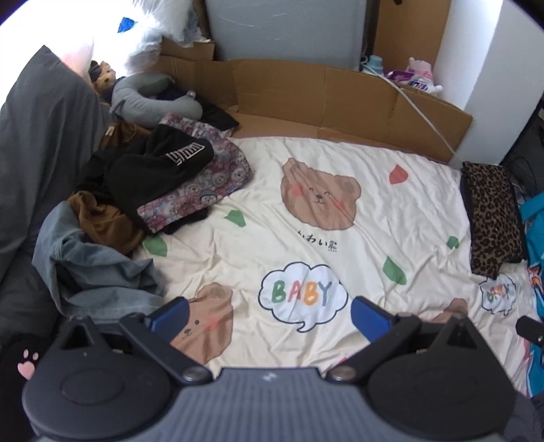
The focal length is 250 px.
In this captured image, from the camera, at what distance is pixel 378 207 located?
0.57 m

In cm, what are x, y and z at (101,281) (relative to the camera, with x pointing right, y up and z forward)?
(-33.4, -8.5, 41.4)

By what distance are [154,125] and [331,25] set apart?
21.33 inches

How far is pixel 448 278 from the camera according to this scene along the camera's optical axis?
47.5 cm

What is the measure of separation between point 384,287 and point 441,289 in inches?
5.88

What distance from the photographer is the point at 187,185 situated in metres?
0.56

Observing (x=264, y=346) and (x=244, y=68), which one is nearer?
(x=264, y=346)

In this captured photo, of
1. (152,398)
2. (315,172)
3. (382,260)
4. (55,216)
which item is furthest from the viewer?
(315,172)

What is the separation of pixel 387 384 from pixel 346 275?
0.47m

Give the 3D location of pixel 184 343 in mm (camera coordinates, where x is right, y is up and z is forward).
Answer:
(-172, -210, 451)

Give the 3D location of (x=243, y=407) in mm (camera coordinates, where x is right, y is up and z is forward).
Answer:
(-6, -37, 47)

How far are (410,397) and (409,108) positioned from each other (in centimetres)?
72.7

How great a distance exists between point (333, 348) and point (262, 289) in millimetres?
182

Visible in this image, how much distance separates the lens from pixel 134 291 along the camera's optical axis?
43.4cm

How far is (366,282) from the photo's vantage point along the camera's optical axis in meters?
0.49

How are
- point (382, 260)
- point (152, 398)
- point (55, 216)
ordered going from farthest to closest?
point (382, 260) → point (55, 216) → point (152, 398)

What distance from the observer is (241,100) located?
2.450 ft

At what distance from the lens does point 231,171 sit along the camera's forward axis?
595 millimetres

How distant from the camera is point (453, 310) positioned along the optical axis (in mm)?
432

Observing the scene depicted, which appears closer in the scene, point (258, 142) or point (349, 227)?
point (349, 227)

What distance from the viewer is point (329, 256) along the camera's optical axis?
1.721 feet

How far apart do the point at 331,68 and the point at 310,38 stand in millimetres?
107

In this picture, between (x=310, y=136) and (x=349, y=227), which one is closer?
(x=349, y=227)
